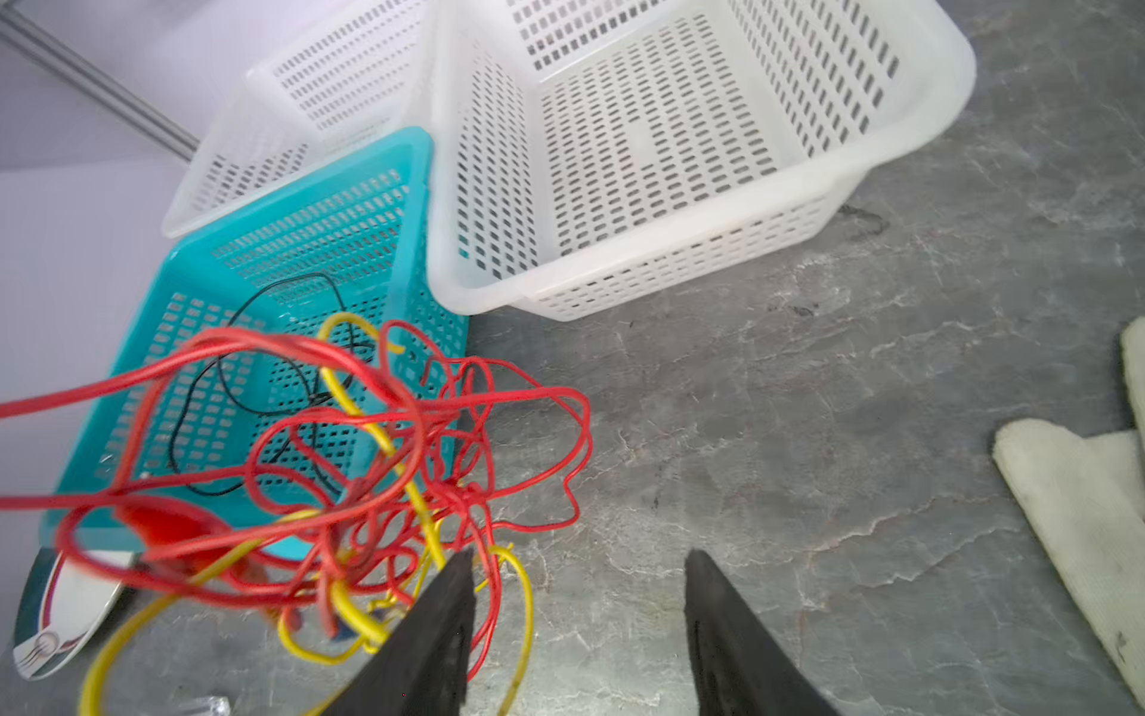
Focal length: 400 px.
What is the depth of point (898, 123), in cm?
15.7
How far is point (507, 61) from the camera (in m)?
0.402
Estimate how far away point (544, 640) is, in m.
0.237
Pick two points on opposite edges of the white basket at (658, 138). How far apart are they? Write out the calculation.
Actual span ≈ 25.1 cm
Edges: (435, 160), (890, 160)
Span in the image = 890 − 435 = 455 px
